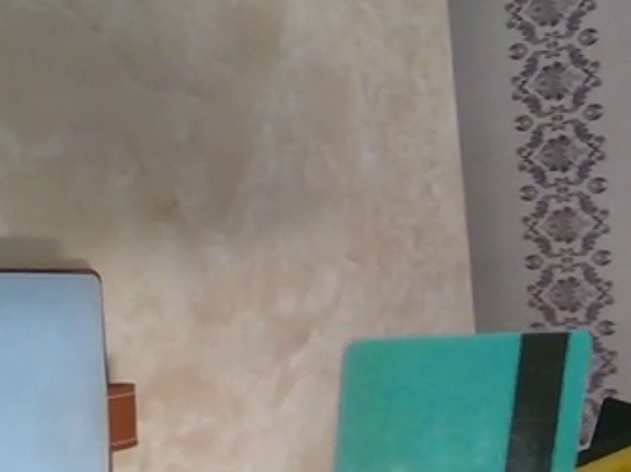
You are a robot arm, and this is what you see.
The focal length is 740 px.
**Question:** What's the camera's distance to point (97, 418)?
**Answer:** 9.1 inches

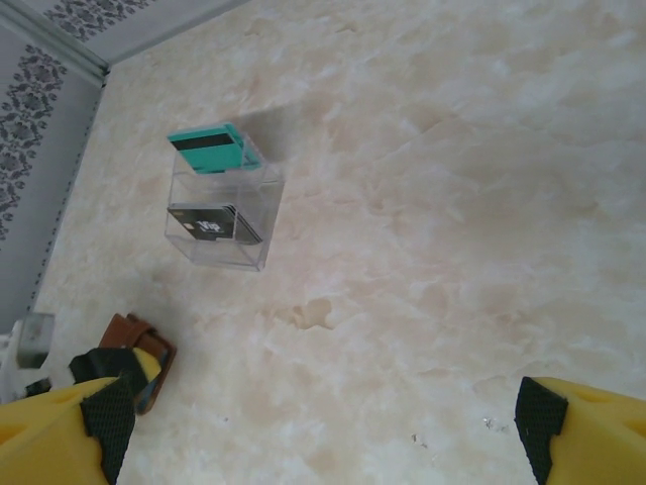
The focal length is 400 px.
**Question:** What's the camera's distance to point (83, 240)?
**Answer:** 23.3 inches

